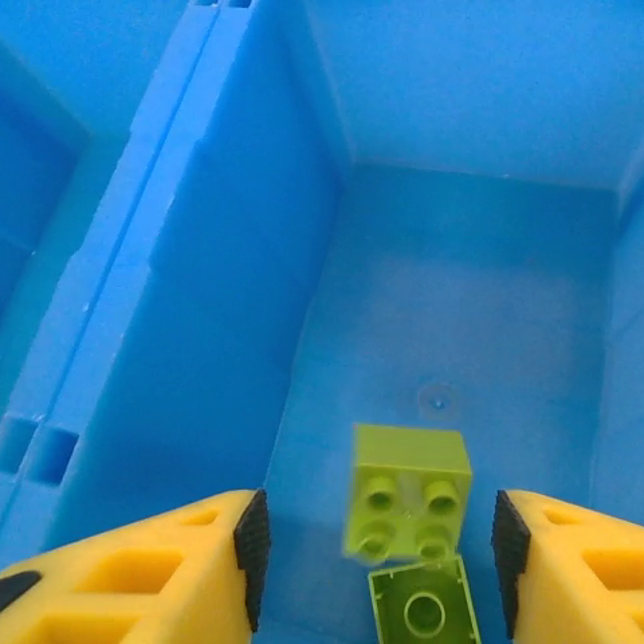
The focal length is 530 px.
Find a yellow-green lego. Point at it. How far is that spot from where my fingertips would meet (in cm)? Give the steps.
Where the fingertips would meet: pixel (381, 514), depth ≈ 9.3 cm
Yellow-green lego: pixel (408, 490), depth ≈ 12.6 cm
Ahead = object depth - fingertip depth = 12.6 - 9.3 = 3.3 cm
Right of the fingertips ≈ 0.7 cm
Down from the fingertips ≈ 0.6 cm
Total distance = √(ahead² + right² + down²) = √(3.3² + 0.7² + 0.6²) = 3.4 cm
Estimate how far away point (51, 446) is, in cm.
11.2
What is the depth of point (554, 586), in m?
0.065
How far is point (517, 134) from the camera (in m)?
0.214
